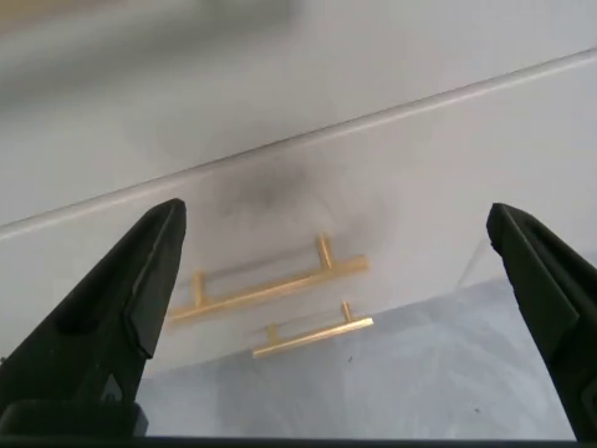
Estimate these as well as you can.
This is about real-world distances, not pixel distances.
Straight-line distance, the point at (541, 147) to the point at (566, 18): 11 cm.
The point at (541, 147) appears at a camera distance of 26 cm.
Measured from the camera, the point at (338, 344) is 72 cm away.
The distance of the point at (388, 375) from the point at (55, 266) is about 57 cm.
